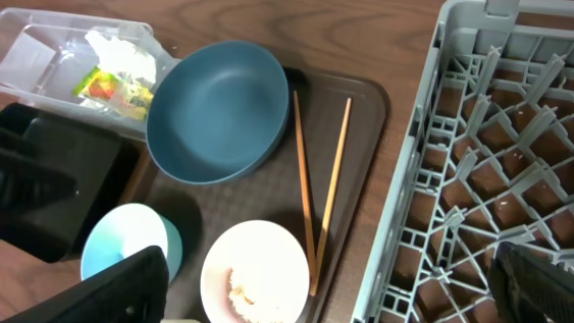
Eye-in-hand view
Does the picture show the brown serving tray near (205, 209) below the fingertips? no
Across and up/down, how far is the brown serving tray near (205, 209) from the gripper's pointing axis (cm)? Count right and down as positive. (-15.5, 17.5)
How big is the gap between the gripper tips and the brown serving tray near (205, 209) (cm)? 37.1
